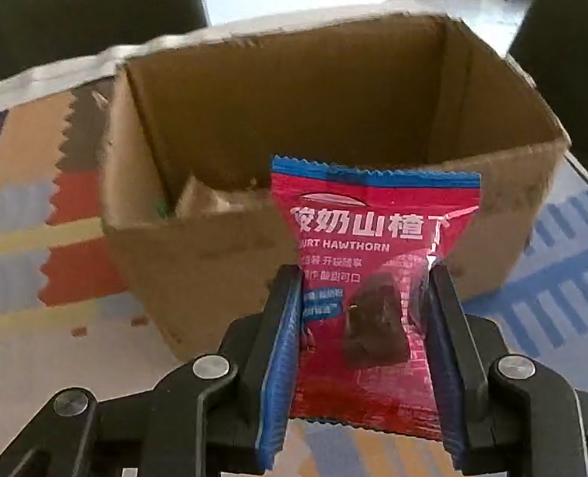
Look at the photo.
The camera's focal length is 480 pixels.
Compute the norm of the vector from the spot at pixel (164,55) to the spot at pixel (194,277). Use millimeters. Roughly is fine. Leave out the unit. 147
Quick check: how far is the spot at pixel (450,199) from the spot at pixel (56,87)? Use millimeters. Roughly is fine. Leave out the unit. 585
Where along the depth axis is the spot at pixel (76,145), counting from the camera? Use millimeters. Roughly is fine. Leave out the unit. 466
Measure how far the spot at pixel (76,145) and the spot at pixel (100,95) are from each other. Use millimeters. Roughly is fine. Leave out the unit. 92
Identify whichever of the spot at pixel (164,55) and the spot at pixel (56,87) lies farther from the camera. spot at pixel (56,87)
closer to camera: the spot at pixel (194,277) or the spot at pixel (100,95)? spot at pixel (194,277)
